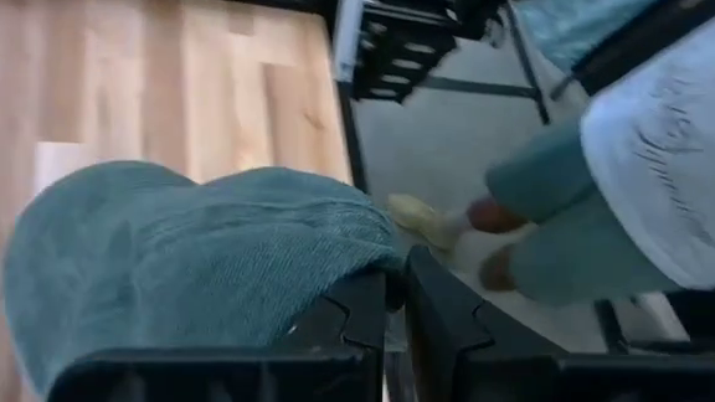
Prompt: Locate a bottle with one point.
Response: Not visible.

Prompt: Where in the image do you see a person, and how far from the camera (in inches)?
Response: 649,139, 25 inches

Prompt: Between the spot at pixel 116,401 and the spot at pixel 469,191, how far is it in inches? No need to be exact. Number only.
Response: 66

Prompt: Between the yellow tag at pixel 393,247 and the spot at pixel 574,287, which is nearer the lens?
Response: Not visible.

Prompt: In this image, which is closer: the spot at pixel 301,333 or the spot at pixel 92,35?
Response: spot at pixel 301,333

